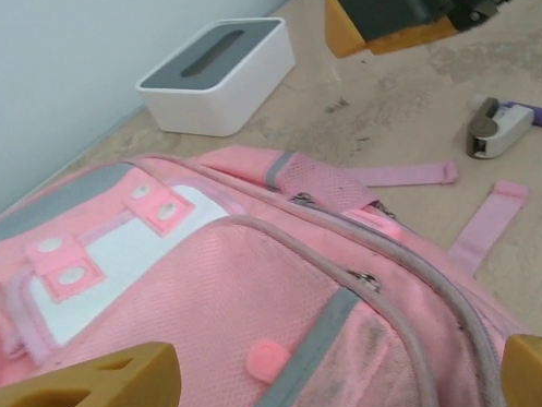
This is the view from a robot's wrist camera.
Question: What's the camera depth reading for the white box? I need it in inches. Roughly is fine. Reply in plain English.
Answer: 18 inches or so.

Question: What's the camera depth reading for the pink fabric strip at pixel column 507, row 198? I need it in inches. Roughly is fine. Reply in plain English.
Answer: 14 inches or so.

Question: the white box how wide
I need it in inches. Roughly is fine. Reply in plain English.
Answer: Roughly 8 inches.

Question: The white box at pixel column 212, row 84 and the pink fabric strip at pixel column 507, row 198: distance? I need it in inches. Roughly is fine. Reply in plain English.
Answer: Just about 12 inches.

